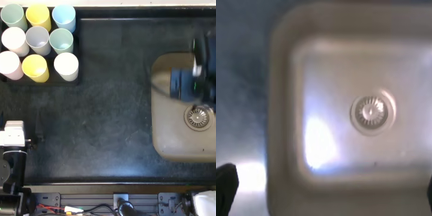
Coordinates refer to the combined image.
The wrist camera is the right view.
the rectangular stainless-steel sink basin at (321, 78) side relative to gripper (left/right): left
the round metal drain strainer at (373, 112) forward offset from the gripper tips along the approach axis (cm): 20.0
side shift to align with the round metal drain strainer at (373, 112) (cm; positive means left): -5.9
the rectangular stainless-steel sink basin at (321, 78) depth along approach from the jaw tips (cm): 21.9
